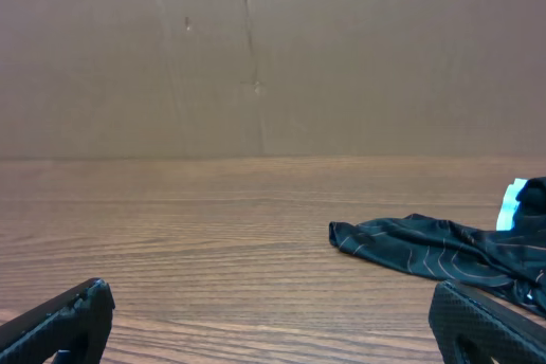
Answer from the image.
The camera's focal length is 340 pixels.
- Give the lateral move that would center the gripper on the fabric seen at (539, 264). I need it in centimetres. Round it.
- 25 centimetres to the right
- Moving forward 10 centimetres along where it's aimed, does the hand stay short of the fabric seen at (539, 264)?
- yes
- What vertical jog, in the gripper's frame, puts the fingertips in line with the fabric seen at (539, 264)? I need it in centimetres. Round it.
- 14 centimetres down
